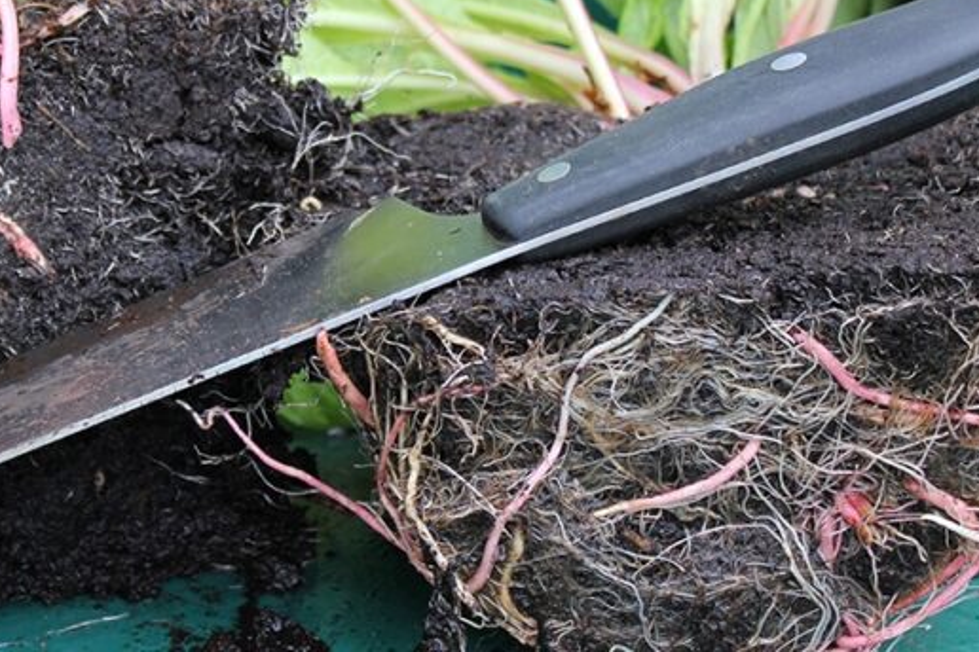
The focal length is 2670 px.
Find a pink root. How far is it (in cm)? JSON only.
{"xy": [302, 478], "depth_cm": 47.5}
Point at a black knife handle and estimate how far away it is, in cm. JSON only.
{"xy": [814, 103], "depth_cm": 46.1}
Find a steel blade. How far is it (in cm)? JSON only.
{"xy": [50, 395], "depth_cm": 46.6}
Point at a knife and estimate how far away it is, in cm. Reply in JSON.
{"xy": [397, 266], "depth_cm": 46.8}
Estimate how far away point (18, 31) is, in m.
0.49
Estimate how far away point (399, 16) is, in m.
0.59
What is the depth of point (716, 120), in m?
0.46
